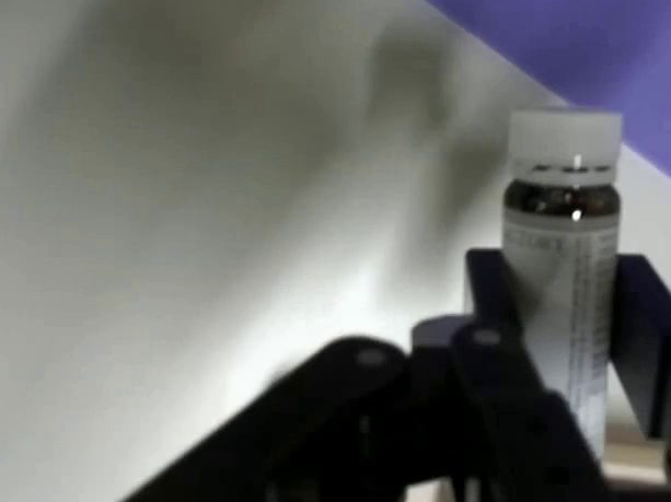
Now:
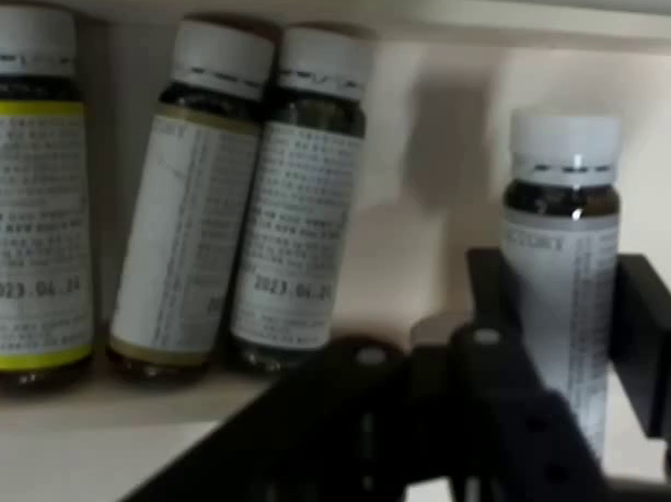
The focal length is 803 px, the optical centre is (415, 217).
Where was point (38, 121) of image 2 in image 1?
out of view
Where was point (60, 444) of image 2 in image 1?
out of view
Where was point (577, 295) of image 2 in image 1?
moved
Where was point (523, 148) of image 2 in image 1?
moved
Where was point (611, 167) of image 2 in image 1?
moved
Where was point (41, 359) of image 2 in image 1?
out of view
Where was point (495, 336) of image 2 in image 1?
on the gripper
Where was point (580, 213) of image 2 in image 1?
moved
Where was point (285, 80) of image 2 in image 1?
out of view
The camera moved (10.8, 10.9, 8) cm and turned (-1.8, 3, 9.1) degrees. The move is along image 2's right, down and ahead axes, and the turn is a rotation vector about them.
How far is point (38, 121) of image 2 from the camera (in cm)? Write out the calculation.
Same point in image 1: out of view, so can't triangulate
Depth by eye: about 16.5 cm
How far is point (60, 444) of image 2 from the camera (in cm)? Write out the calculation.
Same point in image 1: out of view, so can't triangulate
Depth by eye: about 19.1 cm
